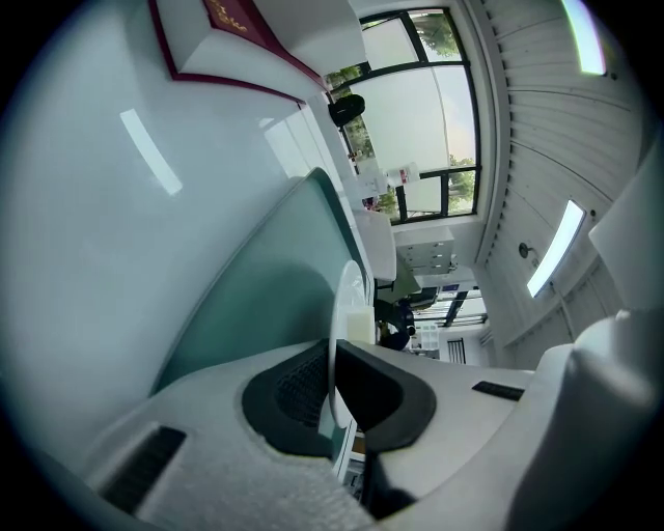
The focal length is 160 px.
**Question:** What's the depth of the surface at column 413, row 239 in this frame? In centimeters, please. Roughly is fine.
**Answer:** 266 cm

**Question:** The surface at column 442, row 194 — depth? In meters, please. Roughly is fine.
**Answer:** 2.44 m

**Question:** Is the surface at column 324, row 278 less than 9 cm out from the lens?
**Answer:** No

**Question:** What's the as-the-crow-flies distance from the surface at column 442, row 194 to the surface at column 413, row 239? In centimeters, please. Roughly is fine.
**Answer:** 104 cm

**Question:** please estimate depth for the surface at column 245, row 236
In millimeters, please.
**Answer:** 95 mm

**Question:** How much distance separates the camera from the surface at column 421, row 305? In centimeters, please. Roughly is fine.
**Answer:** 364 cm

